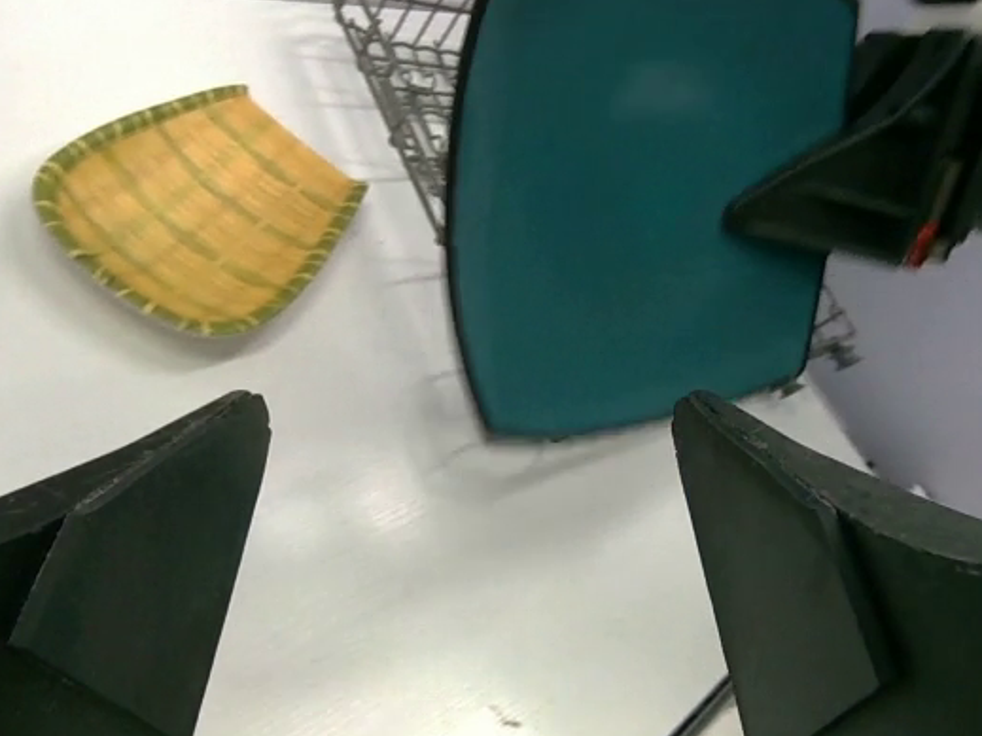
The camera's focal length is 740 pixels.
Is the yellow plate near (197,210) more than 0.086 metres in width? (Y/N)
Y
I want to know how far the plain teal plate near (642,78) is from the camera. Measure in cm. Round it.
Approximately 27 centimetres
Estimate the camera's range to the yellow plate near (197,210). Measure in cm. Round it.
Approximately 51 centimetres
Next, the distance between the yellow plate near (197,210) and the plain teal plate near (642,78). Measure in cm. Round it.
Approximately 35 centimetres
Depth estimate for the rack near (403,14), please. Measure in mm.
Approximately 772 millimetres
